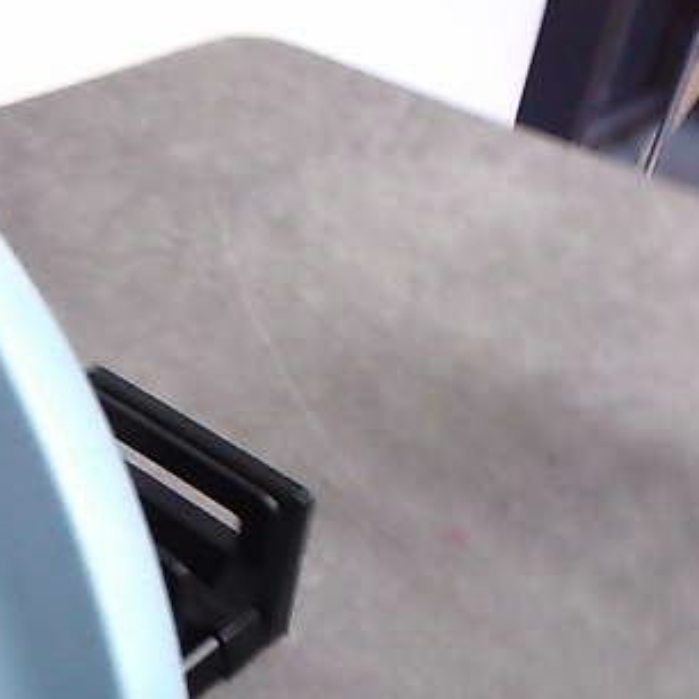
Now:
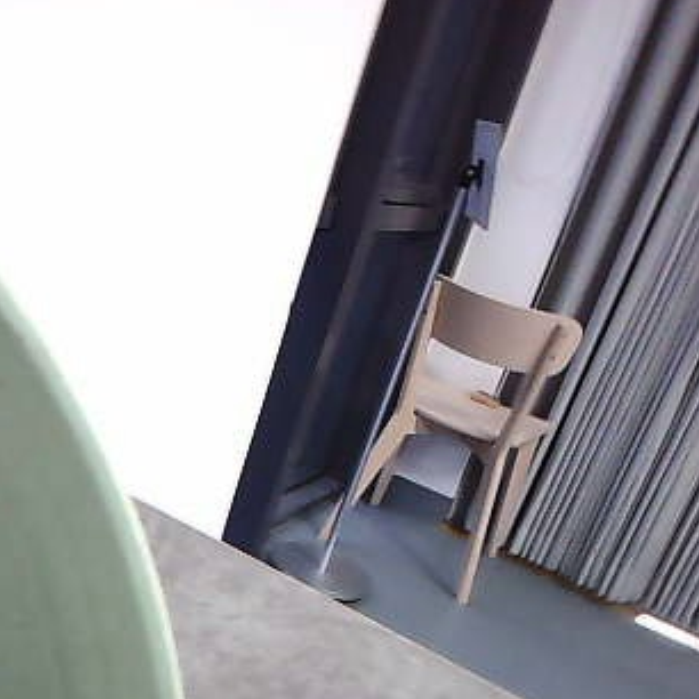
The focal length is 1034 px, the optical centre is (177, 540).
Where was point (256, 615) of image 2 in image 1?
[517, 183]
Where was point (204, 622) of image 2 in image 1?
[455, 193]
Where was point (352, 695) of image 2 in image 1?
[621, 254]
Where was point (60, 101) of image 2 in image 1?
out of view
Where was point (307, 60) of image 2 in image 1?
out of view
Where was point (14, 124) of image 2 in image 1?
out of view
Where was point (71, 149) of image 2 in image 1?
out of view
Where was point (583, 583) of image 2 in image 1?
out of view
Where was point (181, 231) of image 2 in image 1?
out of view
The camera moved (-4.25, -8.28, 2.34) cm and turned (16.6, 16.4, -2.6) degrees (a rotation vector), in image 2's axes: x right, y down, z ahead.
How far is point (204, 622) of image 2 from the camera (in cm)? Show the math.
Match in image 1: (455, 193)
Lens distortion: small
With the camera's turn undone = (455, 193) rotated by (-16.6, -16.4, 2.6) degrees = (152, 518)
Shift in y = 518 - 622 = -104 px
Pixels from centre = 518 - 540 = -22 px
Depth = (focal length * move down - pixels from centre * move ahead) / shift = (1034 * (-8.28) - (-22) * 2.34) / (-104) = (-8561.52 - (-51.48)) / (-104) = -8510.04 / (-104) = 81.8 cm
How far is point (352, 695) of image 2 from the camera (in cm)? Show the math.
Match in image 1: (621, 254)
Lens distortion: small
With the camera's turn undone = (621, 254) rotated by (-16.6, -16.4, 2.6) degrees = (296, 584)
Shift in y = 584 - 695 = -111 px
Pixels from centre = 584 - 540 = 44 px
Depth = (focal length * move down - pixels from centre * move ahead) / shift = (1034 * (-8.28) - 44 * 2.34) / (-111) = (-8561.52 - 102.96) / (-111) = -8664.48 / (-111) = 78.1 cm
